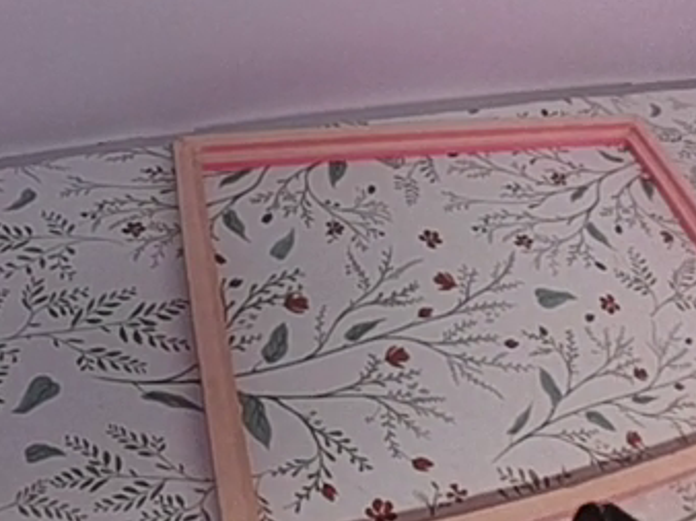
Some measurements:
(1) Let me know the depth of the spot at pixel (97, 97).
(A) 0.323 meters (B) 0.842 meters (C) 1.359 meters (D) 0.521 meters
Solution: D
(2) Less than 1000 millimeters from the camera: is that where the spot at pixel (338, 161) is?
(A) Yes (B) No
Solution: A
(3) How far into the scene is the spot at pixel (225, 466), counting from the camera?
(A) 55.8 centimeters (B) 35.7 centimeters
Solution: B
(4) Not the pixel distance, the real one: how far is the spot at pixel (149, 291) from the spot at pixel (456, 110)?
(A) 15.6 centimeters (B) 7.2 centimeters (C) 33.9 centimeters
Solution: C
